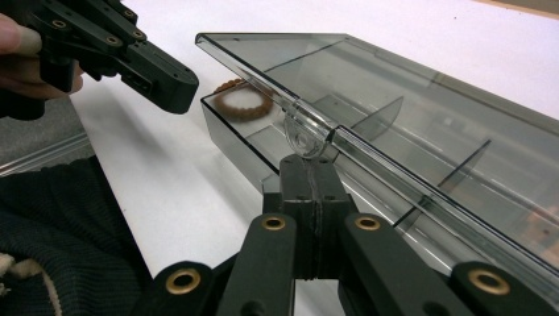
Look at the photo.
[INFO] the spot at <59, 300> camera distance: 139 mm
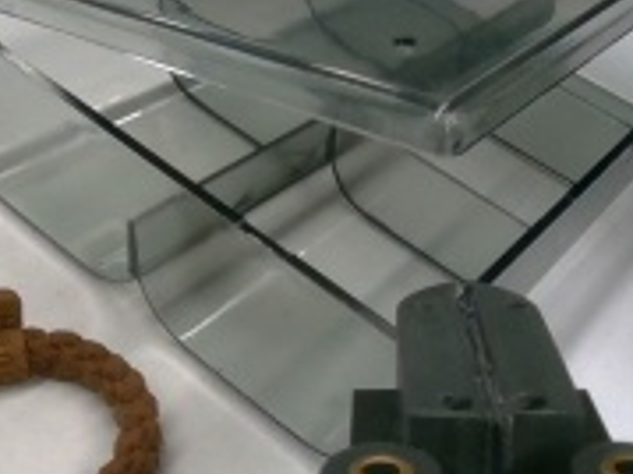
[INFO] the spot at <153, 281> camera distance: 152 mm
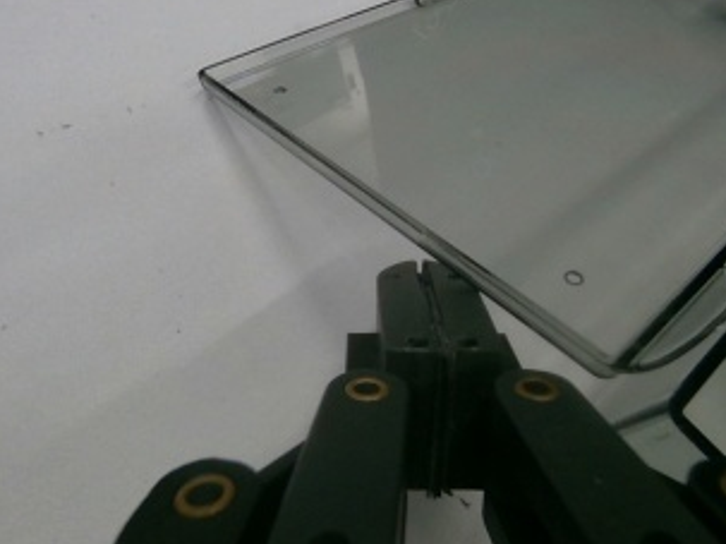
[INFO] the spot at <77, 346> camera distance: 102 mm
